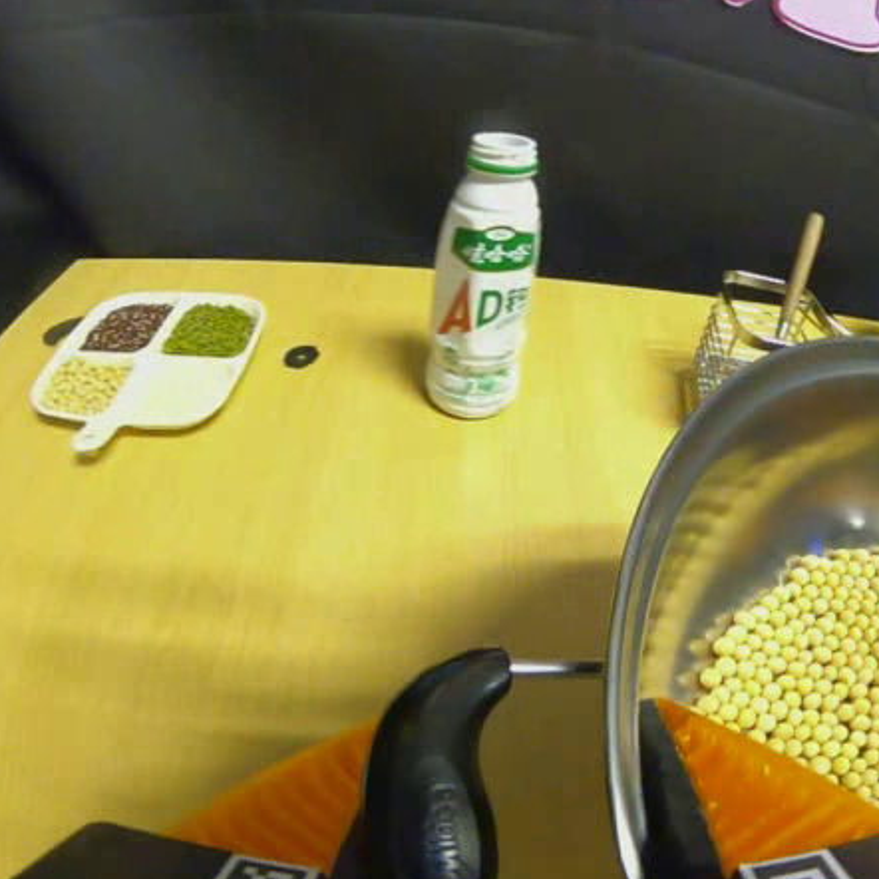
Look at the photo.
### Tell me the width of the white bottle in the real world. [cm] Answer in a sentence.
The white bottle is roughly 5.9 centimeters across.

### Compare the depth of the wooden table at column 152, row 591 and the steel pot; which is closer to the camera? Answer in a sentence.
Out of the wooden table and the steel pot, closest to the camera is the steel pot.

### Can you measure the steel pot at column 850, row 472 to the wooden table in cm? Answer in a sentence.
The real-world distance between the steel pot and the wooden table is approximately 34.2 centimeters.

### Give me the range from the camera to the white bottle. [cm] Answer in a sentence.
The camera is separated from the white bottle by 35.7 centimeters.

